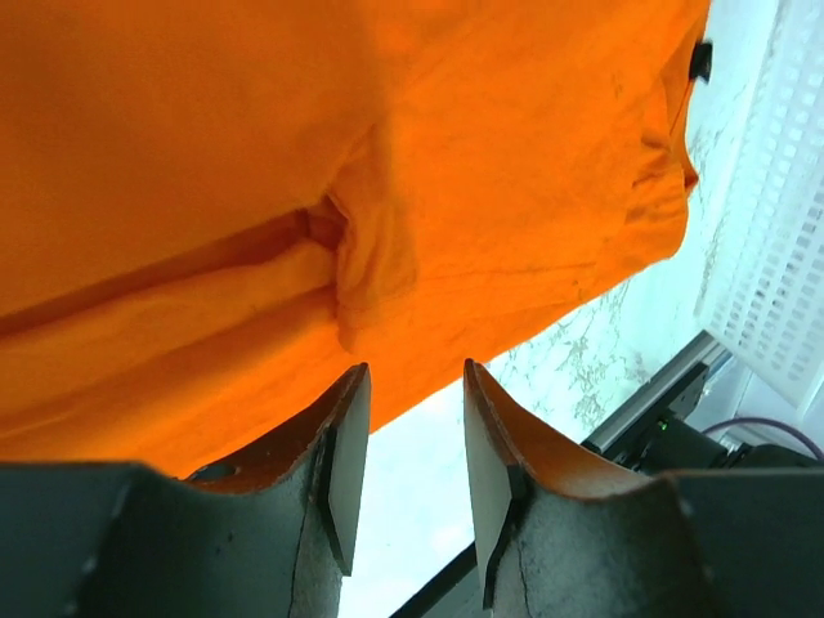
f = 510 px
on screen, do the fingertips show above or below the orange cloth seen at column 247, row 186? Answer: In the shot, the fingertips are below the orange cloth seen at column 247, row 186.
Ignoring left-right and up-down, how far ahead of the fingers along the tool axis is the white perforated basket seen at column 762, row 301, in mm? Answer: Estimated 159 mm.
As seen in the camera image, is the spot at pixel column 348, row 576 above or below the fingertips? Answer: The spot at pixel column 348, row 576 appears below the fingertips in the camera image.
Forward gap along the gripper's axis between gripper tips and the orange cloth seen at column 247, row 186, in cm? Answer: I'd say 2.6 cm.
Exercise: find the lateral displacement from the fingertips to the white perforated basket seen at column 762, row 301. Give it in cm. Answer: It's 25.6 cm right.
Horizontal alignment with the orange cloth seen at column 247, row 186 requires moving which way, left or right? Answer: Left, as far as I can tell.
